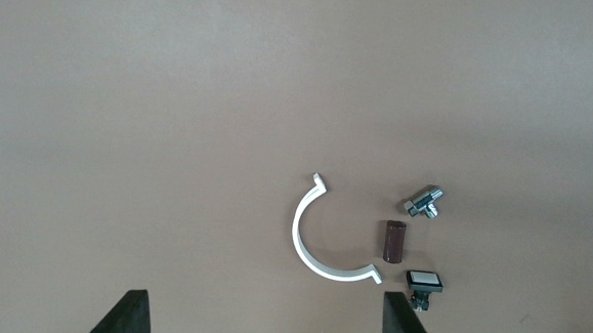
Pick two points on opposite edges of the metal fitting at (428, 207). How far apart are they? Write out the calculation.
Actual size: about 4.2 cm
Edges: (420, 193), (434, 217)
Apparent size = sqrt((434 - 420)^2 + (217 - 193)^2) = 28 px
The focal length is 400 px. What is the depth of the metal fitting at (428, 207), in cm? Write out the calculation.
Distance from the camera = focal length * actual size / apparent size = 400 * 4.2 / 28 = 60.0 cm
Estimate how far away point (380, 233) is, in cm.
63.0
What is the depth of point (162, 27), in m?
0.596
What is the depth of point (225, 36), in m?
0.590
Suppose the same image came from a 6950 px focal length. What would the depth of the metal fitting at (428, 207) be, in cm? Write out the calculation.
Distance from the camera = focal length * actual size / apparent size = 6950 * 4.2 / 28 = 1042.5 cm
